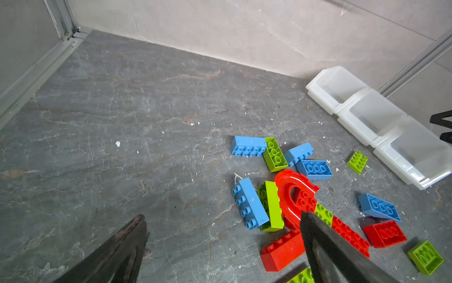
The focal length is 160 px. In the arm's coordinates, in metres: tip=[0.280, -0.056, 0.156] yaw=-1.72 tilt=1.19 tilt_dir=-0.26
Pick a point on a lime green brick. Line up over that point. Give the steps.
Lime green brick: pixel (267, 191)
Where the gripper would land: (195, 254)
Offset right in the picture: about 0.101 m
Offset up in the picture: about 0.075 m
Picture right, in the arm's axes = (cos(yaw), sin(yaw)) = (cos(-1.72), sin(-1.72)) = (-0.149, -0.989)
Picture up, in the arm's axes = (-sin(yaw), cos(yaw)) = (0.989, -0.149)
Move = offset right * picture right + offset up * picture up = 0.101 * (-0.149, -0.989) + 0.075 * (0.989, -0.149) = (0.059, -0.111) m
Target = tip + move = (0.280, -0.056) + (0.059, -0.111) = (0.339, -0.167) m
Length of the move = sqrt(0.059^2 + (-0.111)^2) = 0.126 m
Lined up already (within 0.02 m)? 0.126 >= 0.02, so no
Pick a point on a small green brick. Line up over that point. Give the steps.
Small green brick: pixel (358, 160)
Where the gripper would land: (195, 254)
Offset right in the picture: about 0.383 m
Offset up in the picture: about 0.182 m
Picture right, in the arm's axes = (cos(yaw), sin(yaw)) = (cos(-1.72), sin(-1.72)) = (-0.149, -0.989)
Picture up, in the arm's axes = (-sin(yaw), cos(yaw)) = (0.989, -0.149)
Move = offset right * picture right + offset up * picture up = 0.383 * (-0.149, -0.989) + 0.182 * (0.989, -0.149) = (0.123, -0.406) m
Target = tip + move = (0.280, -0.056) + (0.123, -0.406) = (0.403, -0.462) m
Length of the move = sqrt(0.123^2 + (-0.406)^2) = 0.424 m
Lined up already (within 0.02 m)? 0.424 >= 0.02, so no
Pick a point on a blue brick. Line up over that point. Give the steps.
Blue brick: pixel (253, 212)
Where the gripper would land: (195, 254)
Offset right in the picture: about 0.073 m
Offset up in the picture: about 0.042 m
Picture right, in the arm's axes = (cos(yaw), sin(yaw)) = (cos(-1.72), sin(-1.72)) = (-0.149, -0.989)
Picture up, in the arm's axes = (-sin(yaw), cos(yaw)) = (0.989, -0.149)
Move = offset right * picture right + offset up * picture up = 0.073 * (-0.149, -0.989) + 0.042 * (0.989, -0.149) = (0.031, -0.078) m
Target = tip + move = (0.280, -0.056) + (0.031, -0.078) = (0.311, -0.134) m
Length of the move = sqrt(0.031^2 + (-0.078)^2) = 0.084 m
Lined up already (within 0.02 m)? 0.084 >= 0.02, so no
